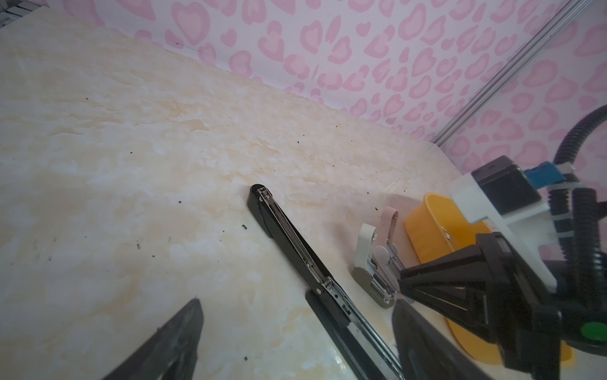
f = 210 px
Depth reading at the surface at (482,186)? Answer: 16.0 centimetres
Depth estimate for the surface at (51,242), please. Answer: 18.2 centimetres
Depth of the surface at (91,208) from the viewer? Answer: 21.0 centimetres
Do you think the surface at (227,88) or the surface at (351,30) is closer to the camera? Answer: the surface at (227,88)
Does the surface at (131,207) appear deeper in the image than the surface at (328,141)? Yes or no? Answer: no
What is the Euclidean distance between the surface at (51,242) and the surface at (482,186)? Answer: 35.5 centimetres
